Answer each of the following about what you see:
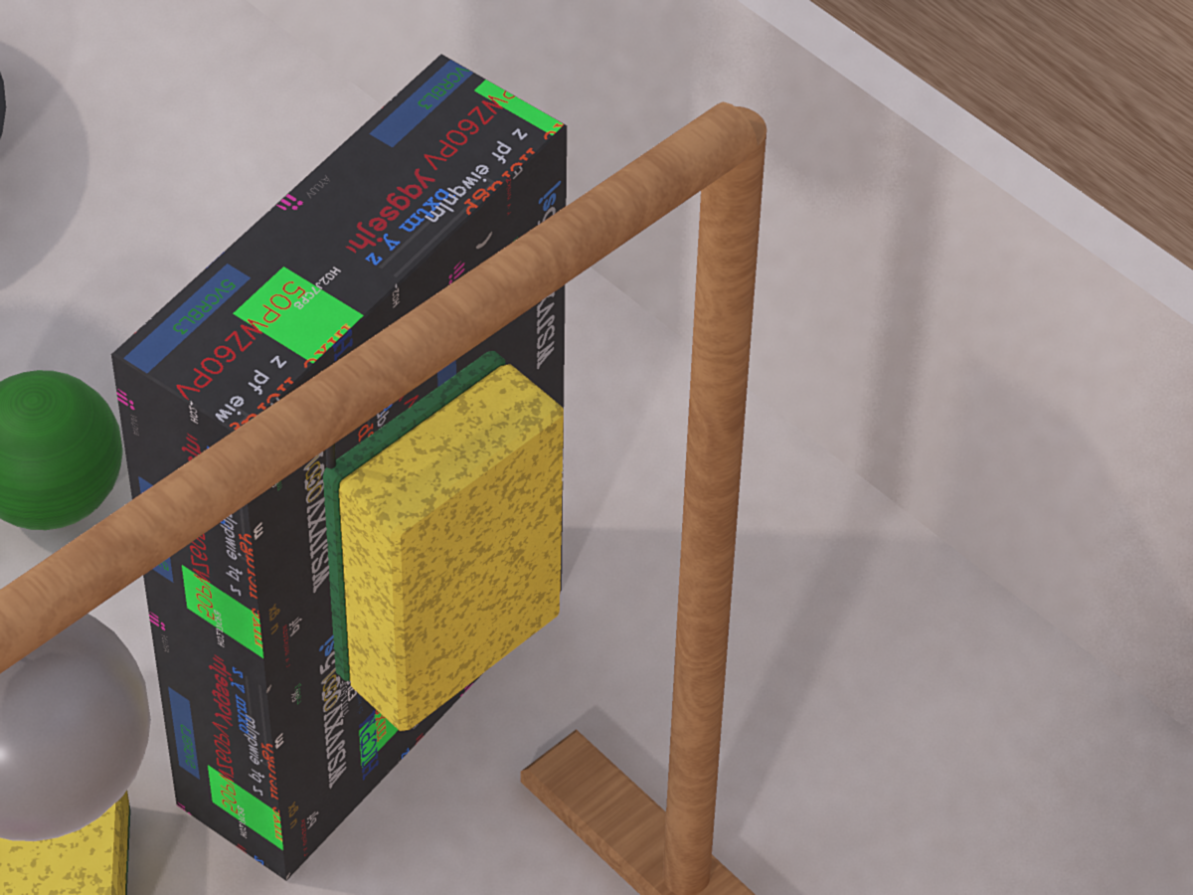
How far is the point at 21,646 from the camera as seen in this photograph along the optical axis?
0.951 meters

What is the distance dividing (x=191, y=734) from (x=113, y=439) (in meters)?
0.166

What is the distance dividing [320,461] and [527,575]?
7.32 inches

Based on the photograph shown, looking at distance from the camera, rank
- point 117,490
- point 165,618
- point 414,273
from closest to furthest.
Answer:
1. point 414,273
2. point 165,618
3. point 117,490

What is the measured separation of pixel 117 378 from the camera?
4.006 feet

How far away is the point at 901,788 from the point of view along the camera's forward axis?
1.447 m

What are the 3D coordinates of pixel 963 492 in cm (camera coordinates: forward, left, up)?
(148.9, -15.1, -1.9)

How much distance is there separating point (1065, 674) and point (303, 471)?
0.387m

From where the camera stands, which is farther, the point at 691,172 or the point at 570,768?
the point at 570,768

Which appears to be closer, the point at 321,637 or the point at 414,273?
the point at 414,273

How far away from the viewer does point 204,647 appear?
4.332ft

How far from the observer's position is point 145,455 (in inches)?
49.08

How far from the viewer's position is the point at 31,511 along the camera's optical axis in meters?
1.482

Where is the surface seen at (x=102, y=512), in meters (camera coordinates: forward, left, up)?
(1.526, 0.208, -0.027)

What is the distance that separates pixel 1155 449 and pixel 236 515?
14.27 inches

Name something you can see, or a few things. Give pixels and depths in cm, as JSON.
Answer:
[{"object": "ball", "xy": [55, 449], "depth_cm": 147.2}]

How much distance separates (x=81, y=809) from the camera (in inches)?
38.54

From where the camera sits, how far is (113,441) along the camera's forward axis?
4.897 ft
